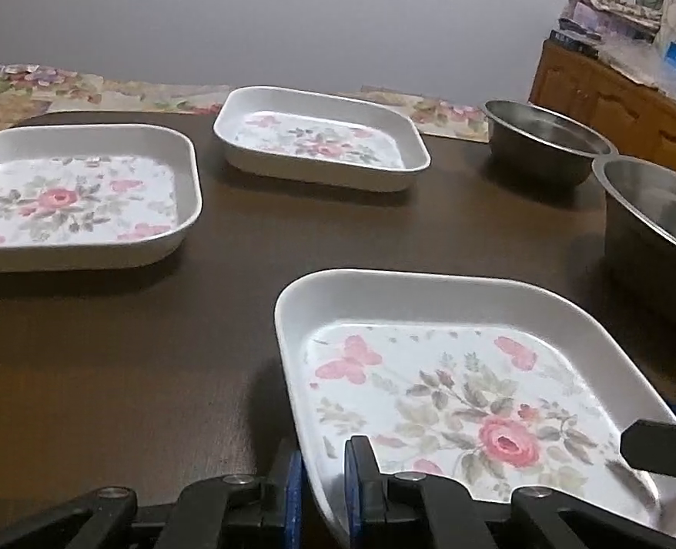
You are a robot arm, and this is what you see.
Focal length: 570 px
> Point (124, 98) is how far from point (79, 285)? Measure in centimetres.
116.8cm
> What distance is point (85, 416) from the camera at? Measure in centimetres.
17.8cm
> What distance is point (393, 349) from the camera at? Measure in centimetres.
21.7cm
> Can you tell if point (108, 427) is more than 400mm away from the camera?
No
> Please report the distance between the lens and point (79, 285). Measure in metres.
0.240m
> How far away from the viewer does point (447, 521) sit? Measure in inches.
3.3in
